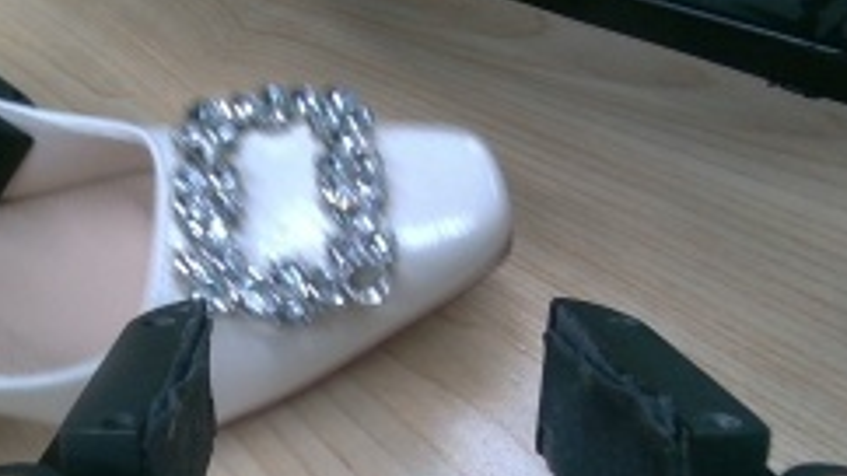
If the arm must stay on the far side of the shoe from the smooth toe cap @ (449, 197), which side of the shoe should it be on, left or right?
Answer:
Left.
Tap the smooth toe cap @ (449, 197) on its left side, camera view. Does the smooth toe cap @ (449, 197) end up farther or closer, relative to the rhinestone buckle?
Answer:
Farther.
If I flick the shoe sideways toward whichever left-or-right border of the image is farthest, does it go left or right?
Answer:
Right.
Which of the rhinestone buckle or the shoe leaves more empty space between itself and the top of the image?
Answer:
The rhinestone buckle.
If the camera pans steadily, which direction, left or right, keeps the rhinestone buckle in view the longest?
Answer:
Left.
